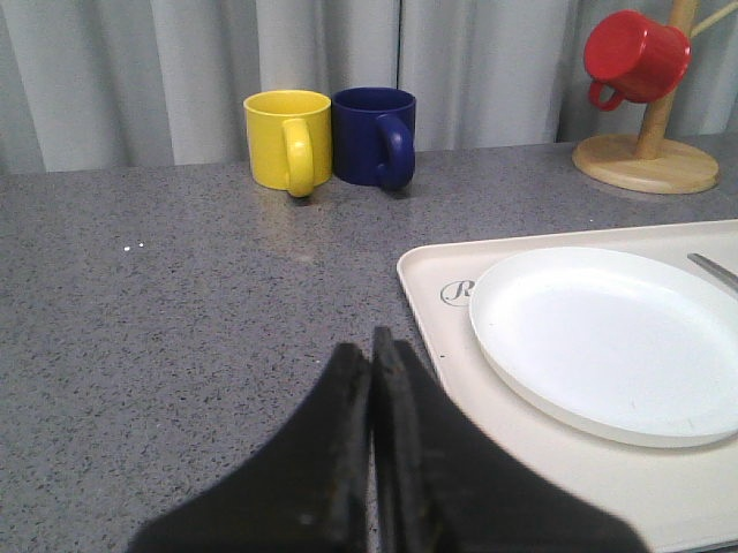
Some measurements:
- Tell me the distance from the camera to pixel column 220, row 357.
- Around 0.366 meters
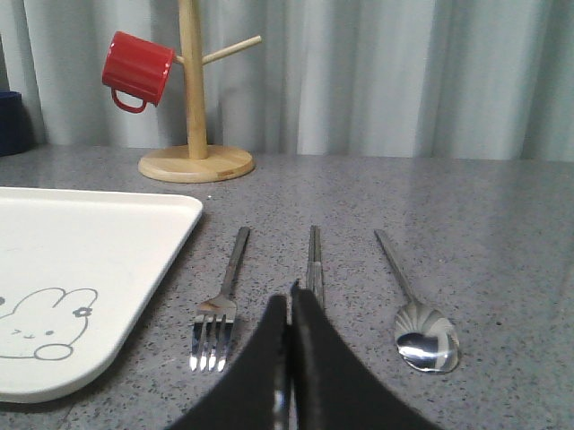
- Tell me the distance from the camera to pixel column 423, row 277.
- Around 0.338 meters
